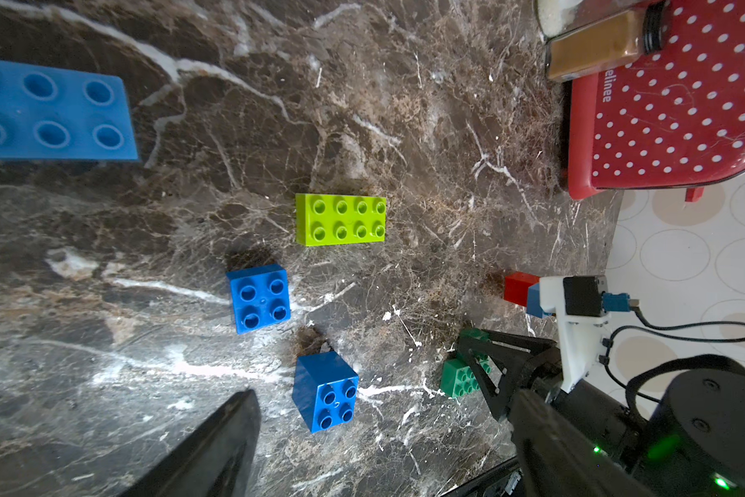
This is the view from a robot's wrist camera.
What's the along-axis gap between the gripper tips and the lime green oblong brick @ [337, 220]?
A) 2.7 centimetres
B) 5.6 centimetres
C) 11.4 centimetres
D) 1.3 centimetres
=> C) 11.4 centimetres
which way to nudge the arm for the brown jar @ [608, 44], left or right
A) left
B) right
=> B) right
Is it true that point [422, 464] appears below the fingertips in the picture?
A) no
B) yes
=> B) yes
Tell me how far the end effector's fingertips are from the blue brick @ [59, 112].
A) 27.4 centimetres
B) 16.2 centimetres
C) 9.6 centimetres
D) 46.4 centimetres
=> B) 16.2 centimetres
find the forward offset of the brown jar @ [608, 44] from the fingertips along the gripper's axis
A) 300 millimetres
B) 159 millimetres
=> A) 300 millimetres
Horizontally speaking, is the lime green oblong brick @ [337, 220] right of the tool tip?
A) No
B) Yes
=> A) No
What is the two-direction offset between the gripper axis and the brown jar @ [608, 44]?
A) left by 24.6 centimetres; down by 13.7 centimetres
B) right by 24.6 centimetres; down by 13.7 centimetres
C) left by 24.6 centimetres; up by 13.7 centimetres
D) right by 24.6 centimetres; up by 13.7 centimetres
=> D) right by 24.6 centimetres; up by 13.7 centimetres
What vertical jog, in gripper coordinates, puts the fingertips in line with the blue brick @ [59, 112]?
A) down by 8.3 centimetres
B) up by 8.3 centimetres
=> B) up by 8.3 centimetres
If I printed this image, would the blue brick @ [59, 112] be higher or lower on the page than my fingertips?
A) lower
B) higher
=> B) higher
